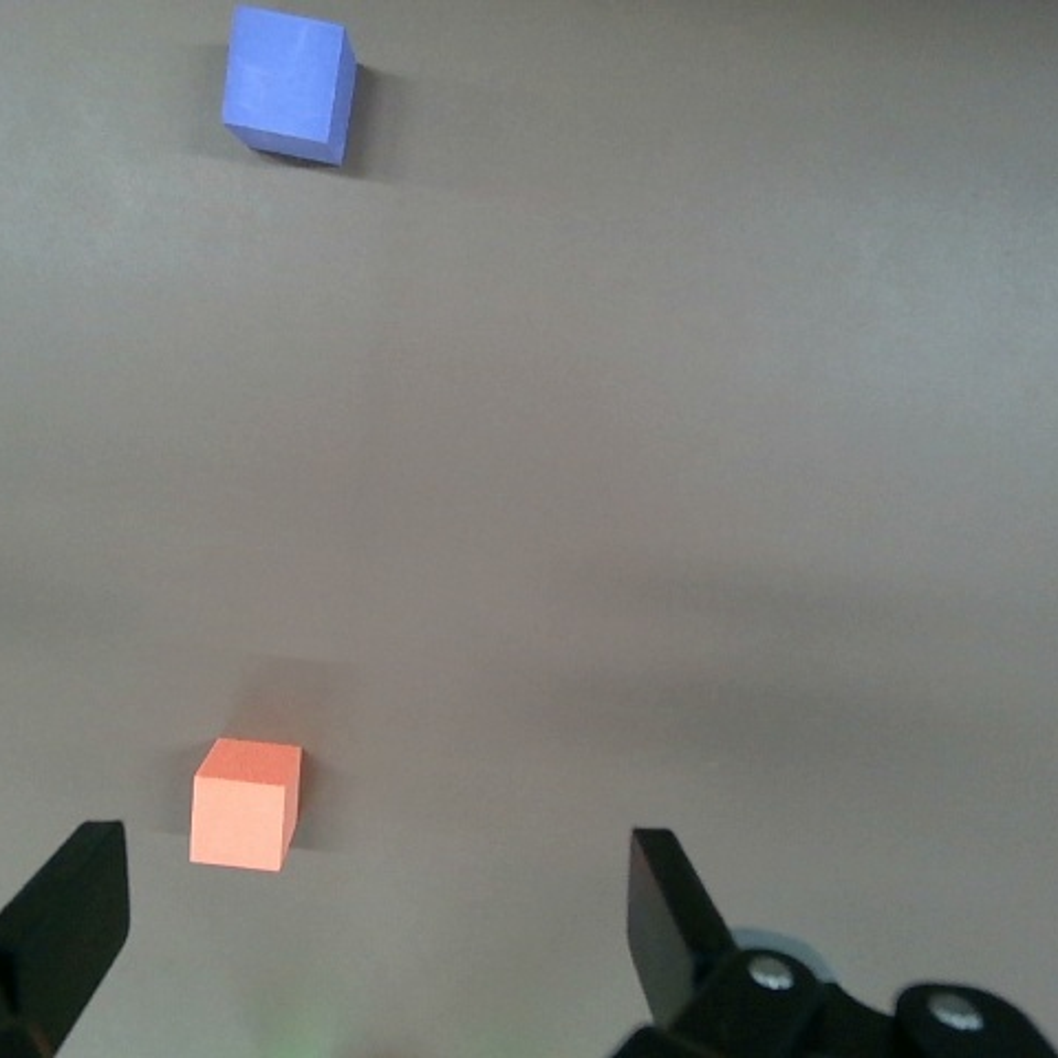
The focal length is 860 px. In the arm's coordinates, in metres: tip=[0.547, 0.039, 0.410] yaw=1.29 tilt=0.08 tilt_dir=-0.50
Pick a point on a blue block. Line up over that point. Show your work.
Blue block: at (292, 67)
Spot straight below the gripper: (429, 503)
Gap right in the picture ~ -0.069 m
Gap up in the picture ~ 0.249 m
Picture right, in the arm's axes = (cos(yaw), sin(yaw)) = (cos(1.29), sin(1.29)) = (0.277, 0.961)
Picture up, in the arm's axes = (-sin(yaw), cos(yaw)) = (-0.961, 0.277)
Move = gap right * picture right + gap up * picture up = -0.069 * (0.277, 0.961) + 0.249 * (-0.961, 0.277) = (-0.258, 0.003) m
New position = tip + move = (0.547, 0.039) + (-0.258, 0.003) = (0.289, 0.042) m
Length of the move = sqrt((-0.258)**2 + 0.003**2) = 0.258 m
Lined up already (within 0.02 m)? 0.258 >= 0.02, so no
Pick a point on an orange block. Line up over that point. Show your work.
Orange block: at (247, 781)
Spot straight below the gripper: (429, 503)
Gap right in the picture ~ -0.121 m
Gap up in the picture ~ -0.174 m
Picture right, in the arm's axes = (cos(yaw), sin(yaw)) = (cos(1.29), sin(1.29)) = (0.277, 0.961)
Picture up, in the arm's axes = (-sin(yaw), cos(yaw)) = (-0.961, 0.277)
Move = gap right * picture right + gap up * picture up = -0.121 * (0.277, 0.961) + (-0.174) * (-0.961, 0.277) = (0.134, -0.164) m
New position = tip + move = (0.547, 0.039) + (0.134, -0.164) = (0.681, -0.125) m
Length of the move = sqrt(0.134**2 + (-0.164)**2) = 0.212 m
Lined up already (within 0.02 m)? 0.212 >= 0.02, so no
